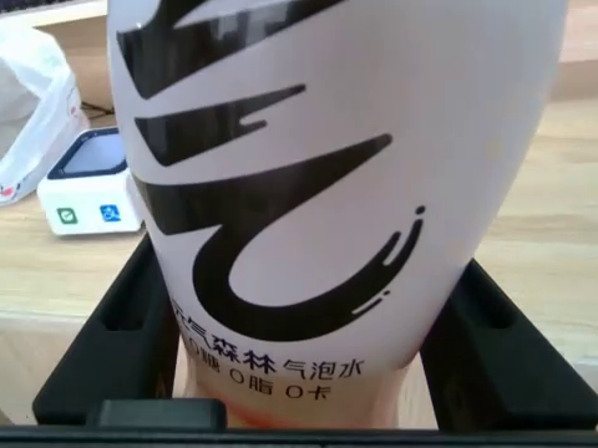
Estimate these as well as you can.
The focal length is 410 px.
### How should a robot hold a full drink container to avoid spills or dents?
Upright, with a gentle, steady grip

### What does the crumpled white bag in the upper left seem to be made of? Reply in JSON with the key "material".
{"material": "plastic"}

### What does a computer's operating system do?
It manages the computer's hardware and lets other programs run.

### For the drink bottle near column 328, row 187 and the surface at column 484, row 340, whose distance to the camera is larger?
The surface at column 484, row 340

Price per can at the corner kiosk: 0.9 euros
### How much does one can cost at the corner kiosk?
One can costs 0.9 euros.

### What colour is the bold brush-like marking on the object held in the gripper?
Black

